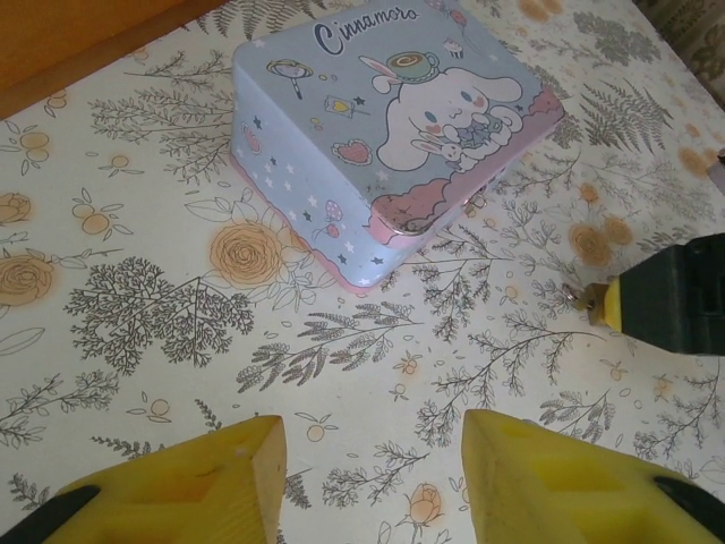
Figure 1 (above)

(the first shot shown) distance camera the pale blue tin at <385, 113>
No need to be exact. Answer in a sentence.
Its depth is about 23 cm.
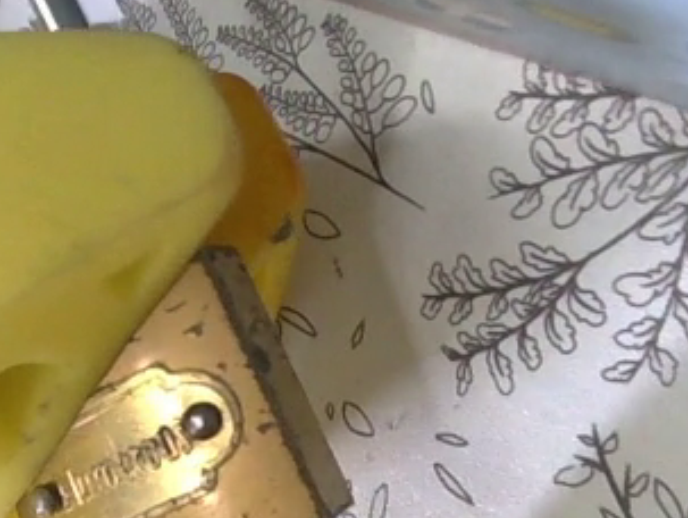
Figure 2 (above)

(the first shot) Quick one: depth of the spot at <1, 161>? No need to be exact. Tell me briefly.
Approximately 23 cm.
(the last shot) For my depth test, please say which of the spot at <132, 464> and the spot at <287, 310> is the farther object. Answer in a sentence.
My answer is the spot at <287, 310>.
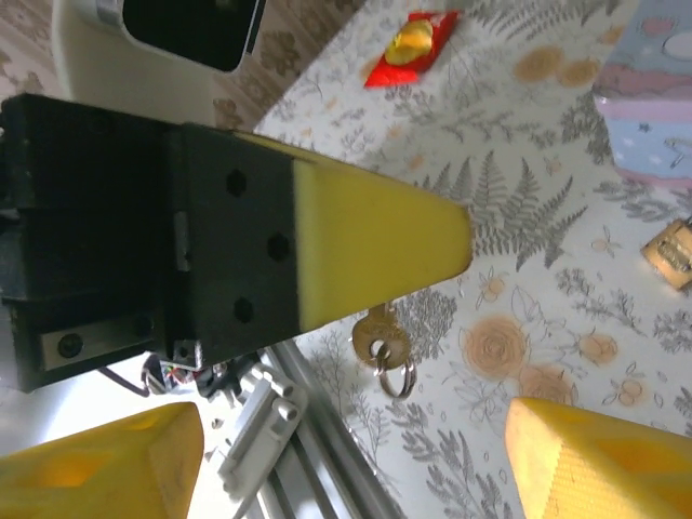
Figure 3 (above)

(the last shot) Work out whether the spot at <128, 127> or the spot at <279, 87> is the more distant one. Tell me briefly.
the spot at <279, 87>
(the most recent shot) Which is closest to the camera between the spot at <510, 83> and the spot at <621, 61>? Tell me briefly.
Should be the spot at <621, 61>.
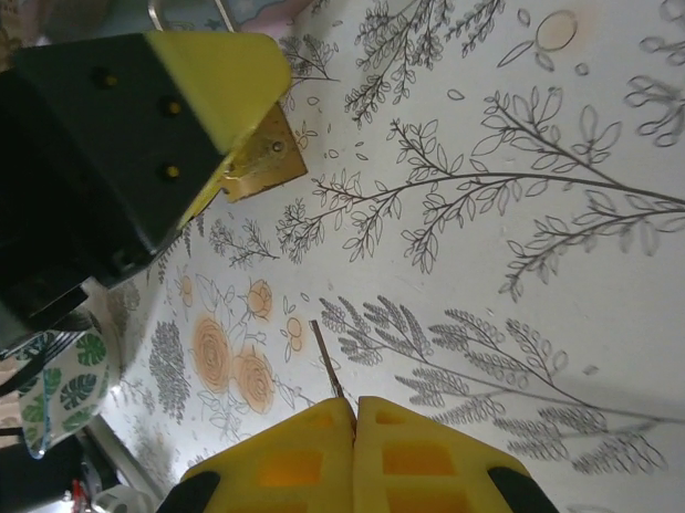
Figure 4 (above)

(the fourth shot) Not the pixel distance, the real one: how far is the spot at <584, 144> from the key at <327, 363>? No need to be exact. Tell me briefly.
Just about 11 cm.
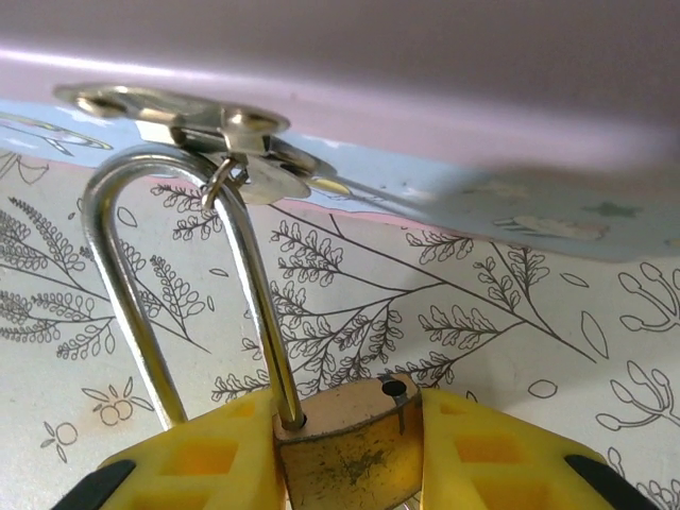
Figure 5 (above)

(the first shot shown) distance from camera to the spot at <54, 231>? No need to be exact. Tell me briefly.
Around 22 cm.
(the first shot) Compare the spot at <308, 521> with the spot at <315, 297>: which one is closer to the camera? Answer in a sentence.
The spot at <308, 521> is closer to the camera.
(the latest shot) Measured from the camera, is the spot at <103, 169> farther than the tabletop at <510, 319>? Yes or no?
No
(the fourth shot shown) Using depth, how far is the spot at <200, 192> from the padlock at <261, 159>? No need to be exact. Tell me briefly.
Roughly 3 cm.
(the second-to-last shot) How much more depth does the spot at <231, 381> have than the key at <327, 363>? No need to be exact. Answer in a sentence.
The gap is 5 cm.
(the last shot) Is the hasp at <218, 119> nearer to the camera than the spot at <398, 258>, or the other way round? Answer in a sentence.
The hasp at <218, 119> is in front.
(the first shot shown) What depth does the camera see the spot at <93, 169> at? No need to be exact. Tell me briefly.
24 cm or so.
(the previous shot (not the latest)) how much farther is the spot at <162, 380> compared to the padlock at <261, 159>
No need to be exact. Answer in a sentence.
The spot at <162, 380> sits 13 cm further back.
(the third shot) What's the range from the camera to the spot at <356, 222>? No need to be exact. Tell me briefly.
Around 8 cm.
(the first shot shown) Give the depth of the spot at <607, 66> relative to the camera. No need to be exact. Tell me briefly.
About 49 cm.
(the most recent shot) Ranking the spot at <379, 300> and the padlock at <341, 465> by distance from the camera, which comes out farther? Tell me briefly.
The spot at <379, 300>, by depth.
